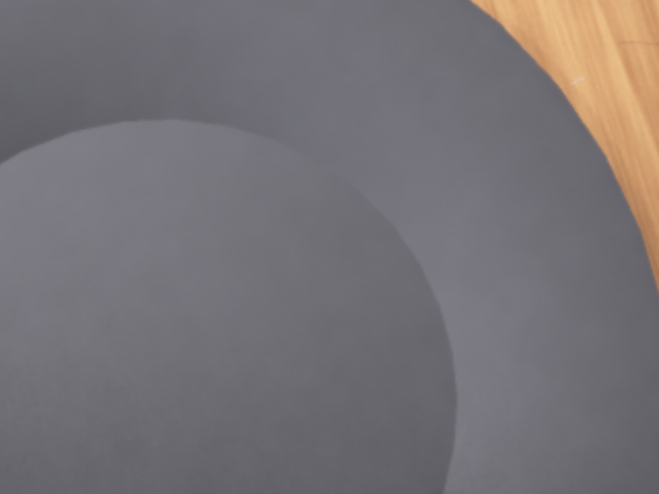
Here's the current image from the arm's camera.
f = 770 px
Prompt: Estimate the camera's range to the point at <120, 266>. [cm] Just the number.
Response: 14.3

Prompt: Next: the point at <620, 147> or the point at <254, 462>, which is closer to the camera?
Response: point at <254, 462>

Prompt: Quick check: how far is the plate at <83, 365> from the point at <620, 147>? [cm] Just the number.
Response: 11.7

